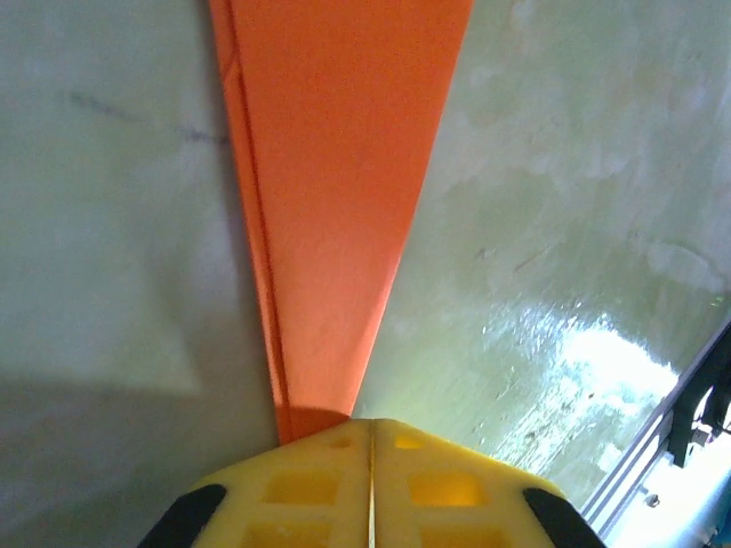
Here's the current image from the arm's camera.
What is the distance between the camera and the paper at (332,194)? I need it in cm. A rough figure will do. 7 centimetres
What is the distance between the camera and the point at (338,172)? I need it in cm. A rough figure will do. 7 centimetres
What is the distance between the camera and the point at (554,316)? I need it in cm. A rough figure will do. 13 centimetres
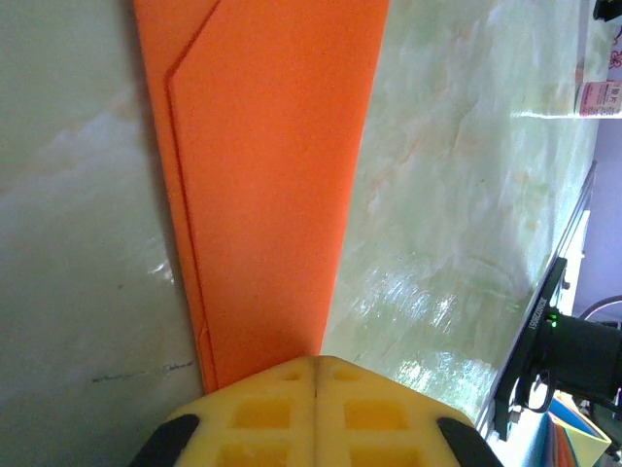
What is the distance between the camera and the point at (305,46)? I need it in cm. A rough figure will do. 7 centimetres
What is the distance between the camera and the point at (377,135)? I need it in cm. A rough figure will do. 10 centimetres
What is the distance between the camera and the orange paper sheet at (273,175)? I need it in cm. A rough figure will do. 7 centimetres
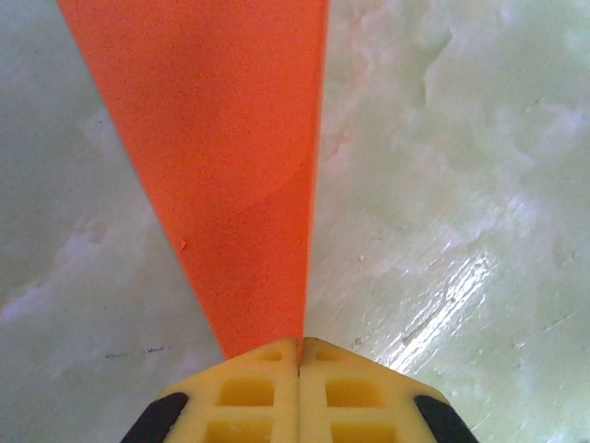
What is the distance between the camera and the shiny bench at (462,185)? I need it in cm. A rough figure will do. 12 centimetres
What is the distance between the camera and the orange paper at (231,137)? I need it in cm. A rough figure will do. 11 centimetres
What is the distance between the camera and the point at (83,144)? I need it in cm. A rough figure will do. 11 centimetres
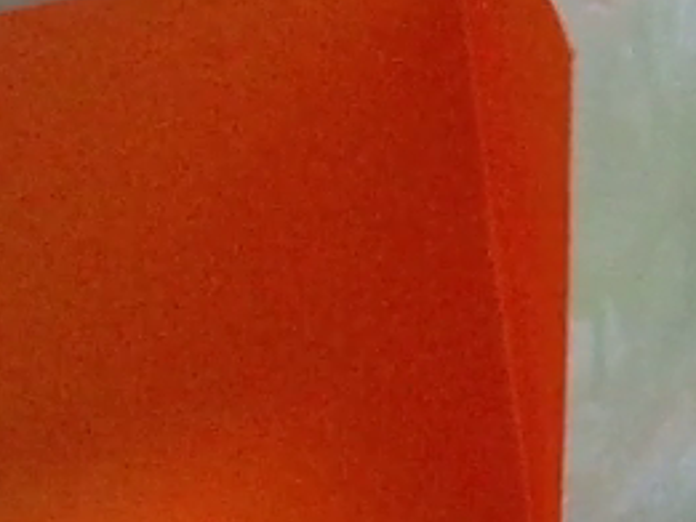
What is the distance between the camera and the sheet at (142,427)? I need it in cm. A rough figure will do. 11 centimetres
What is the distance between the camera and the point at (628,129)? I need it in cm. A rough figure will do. 18 centimetres
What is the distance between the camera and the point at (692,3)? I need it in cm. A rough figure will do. 18 centimetres
